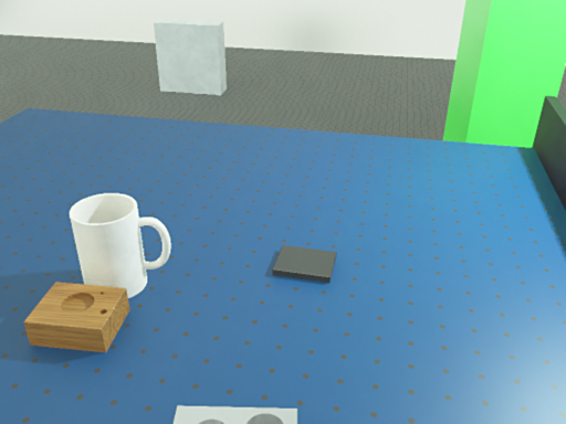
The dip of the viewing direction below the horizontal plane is 30 degrees.
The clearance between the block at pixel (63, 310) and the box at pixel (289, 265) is 0.191 m.
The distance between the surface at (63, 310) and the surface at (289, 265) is 0.289 m.
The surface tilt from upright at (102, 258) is 0 degrees.
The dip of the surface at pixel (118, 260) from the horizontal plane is 90 degrees.
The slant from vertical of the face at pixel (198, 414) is 90 degrees.
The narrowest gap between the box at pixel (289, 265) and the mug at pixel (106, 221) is 0.138 m.
